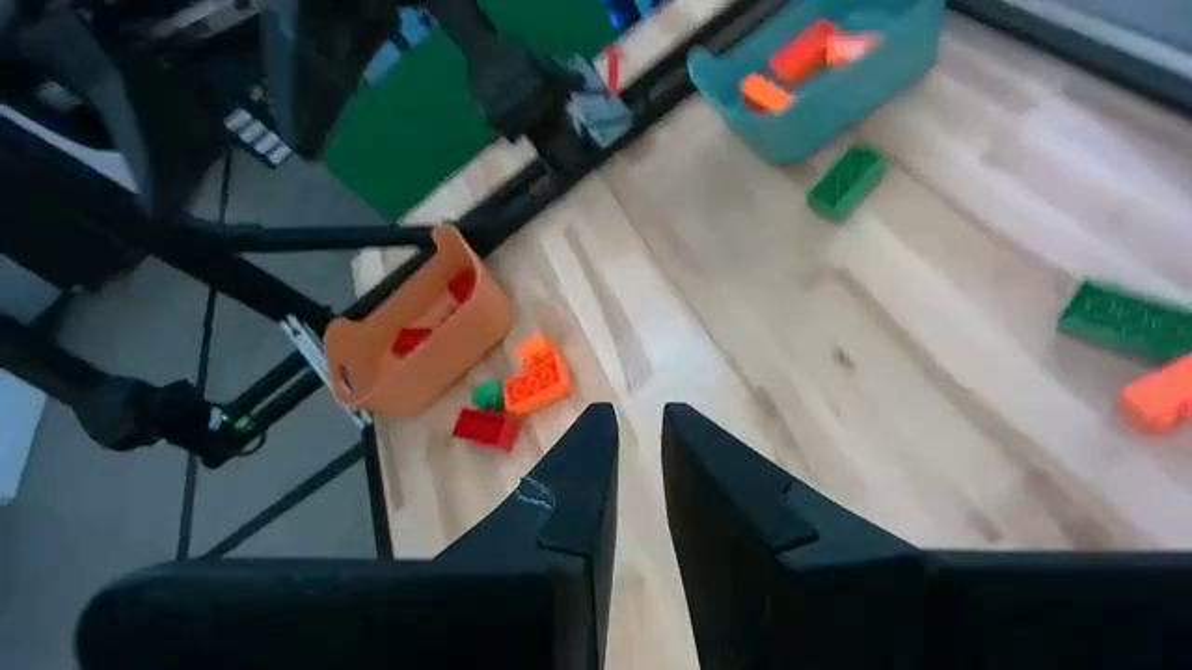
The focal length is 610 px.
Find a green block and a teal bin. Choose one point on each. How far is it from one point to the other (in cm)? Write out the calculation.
Green block: at (850, 179), depth ≈ 50.0 cm
Teal bin: at (842, 93), depth ≈ 51.1 cm
Offset across the image ≈ 7.6 cm
Depth offset = 51.1 - 50.0 = 1.1 cm
Distance = sqrt(offset across the image^2 + depth offset^2) = sqrt(7.6^2 + 1.1^2) = 7.7 cm
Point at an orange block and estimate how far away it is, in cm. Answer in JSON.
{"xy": [1157, 397], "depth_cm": 32.6}
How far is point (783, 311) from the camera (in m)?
0.502
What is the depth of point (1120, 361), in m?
0.367
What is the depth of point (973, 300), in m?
0.428
